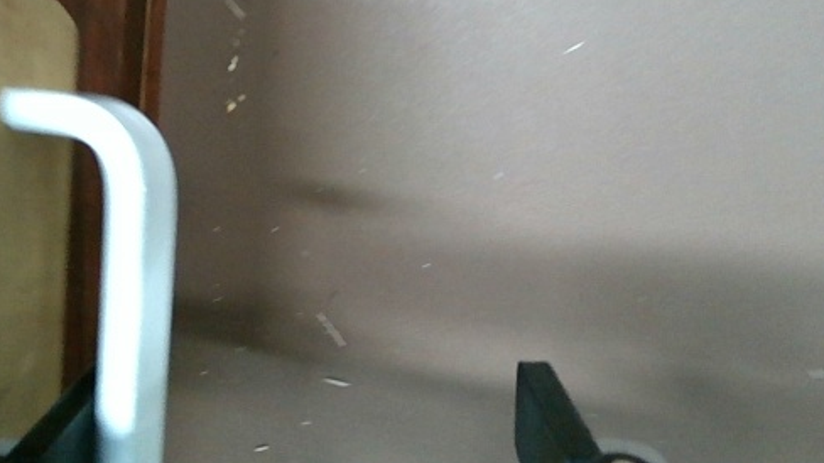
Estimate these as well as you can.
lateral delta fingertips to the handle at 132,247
Left: 34 mm.

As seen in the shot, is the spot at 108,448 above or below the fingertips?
Below.

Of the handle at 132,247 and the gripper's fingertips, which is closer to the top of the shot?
The handle at 132,247.

